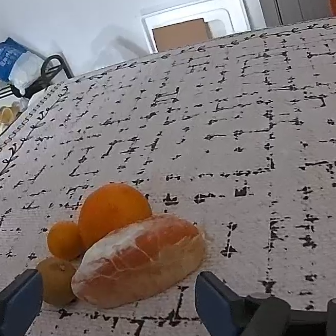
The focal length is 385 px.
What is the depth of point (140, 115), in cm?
35.1
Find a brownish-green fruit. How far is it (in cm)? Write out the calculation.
Location: (58, 281)
Edge pixels: (53, 306), (58, 258)
Size in pixels = √((58 - 53)² + (306 - 258)²) = 48 px
Physical size ≈ 2.7 cm
Distance = focal length · physical size / size in pixels = 385 · 2.7 / 48 = 21.7 cm
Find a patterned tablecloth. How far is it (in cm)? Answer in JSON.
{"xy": [287, 165], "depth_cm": 21.8}
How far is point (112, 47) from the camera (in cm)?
159.8
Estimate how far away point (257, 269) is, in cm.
17.4
